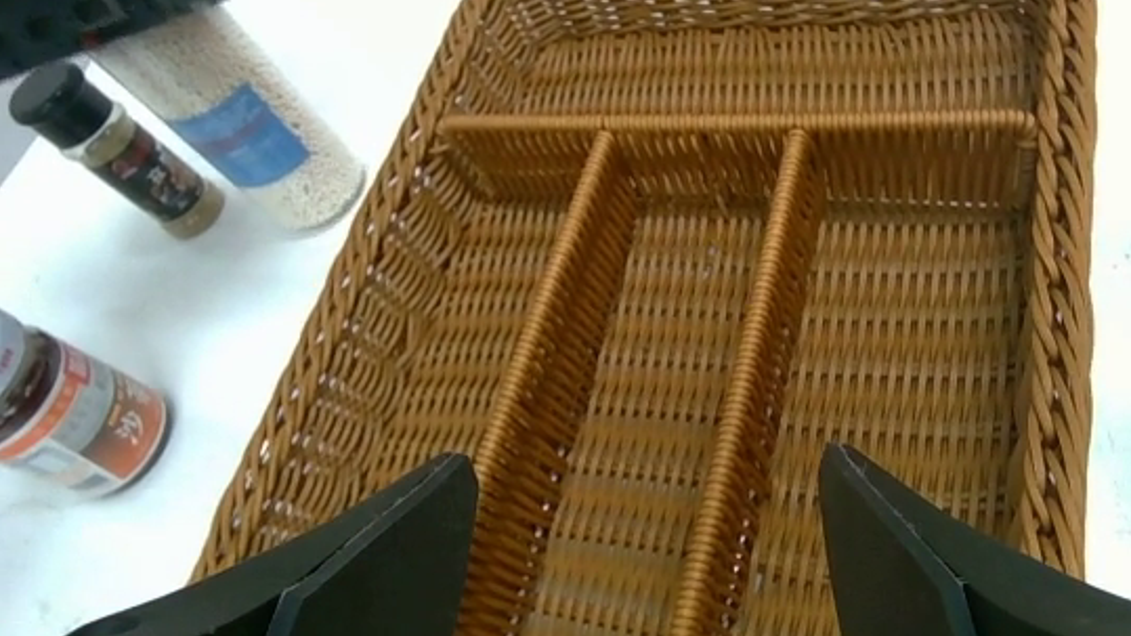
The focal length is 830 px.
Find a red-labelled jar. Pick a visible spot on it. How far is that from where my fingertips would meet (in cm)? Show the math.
Where the fingertips would meet: at (645, 469), depth ≈ 14.9 cm
Red-labelled jar: at (84, 427), depth ≈ 37.8 cm
Ahead = object depth - fingertip depth = 37.8 - 14.9 = 22.9 cm
Right of the fingertips ≈ -26.7 cm
Down from the fingertips ≈ 1.1 cm
Straight-line distance = √(ahead² + right² + down²) = √(22.9² + (-26.7)² + 1.1²) = 35.2 cm
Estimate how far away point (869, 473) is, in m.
0.12
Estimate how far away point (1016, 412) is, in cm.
27.5
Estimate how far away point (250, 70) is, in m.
0.39
